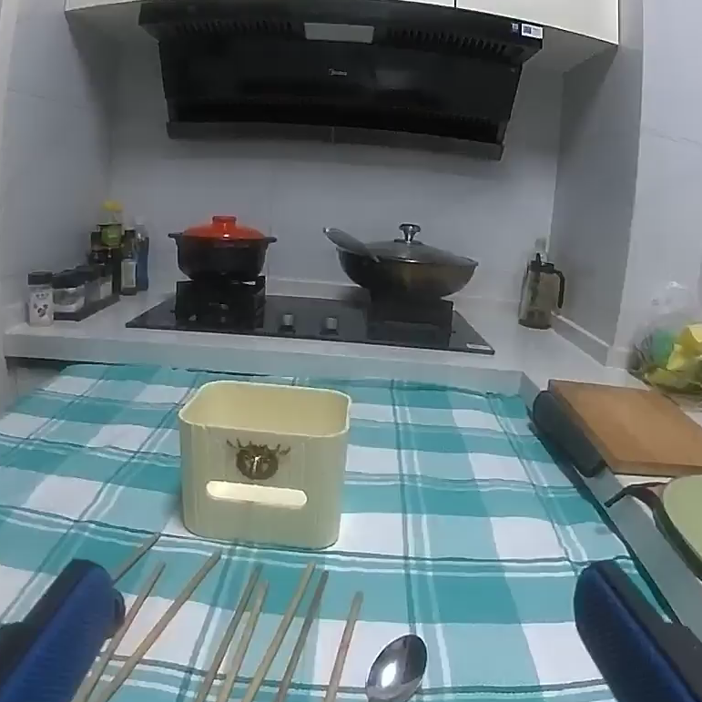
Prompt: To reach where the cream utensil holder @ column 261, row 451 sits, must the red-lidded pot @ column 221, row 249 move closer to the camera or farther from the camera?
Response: closer

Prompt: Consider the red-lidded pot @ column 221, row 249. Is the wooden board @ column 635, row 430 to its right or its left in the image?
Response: right

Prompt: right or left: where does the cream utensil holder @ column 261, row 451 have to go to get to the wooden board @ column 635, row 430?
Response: right

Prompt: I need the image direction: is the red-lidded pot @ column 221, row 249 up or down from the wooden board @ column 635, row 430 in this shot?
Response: up

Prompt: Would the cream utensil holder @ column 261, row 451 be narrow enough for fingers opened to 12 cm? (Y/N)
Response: N

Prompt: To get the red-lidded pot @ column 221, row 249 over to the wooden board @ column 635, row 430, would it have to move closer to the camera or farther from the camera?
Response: closer

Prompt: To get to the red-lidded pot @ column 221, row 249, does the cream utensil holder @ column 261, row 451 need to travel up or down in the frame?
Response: up

